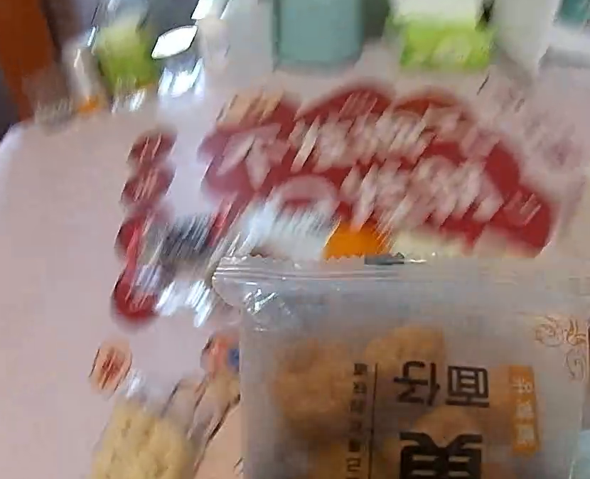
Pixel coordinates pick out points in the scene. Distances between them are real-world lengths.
Checking: how far is point (82, 467) from point (350, 450)?
Answer:
0.270 m.
Tell me by how much point (22, 385) is farther from the camera than point (539, 358).
Answer:
0.230 m.
Report the depth value at point (249, 70).
Answer:
0.576 m.
Tell me how far into the scene point (33, 264) sits, measured from the camera.
Answer:
0.390 m.
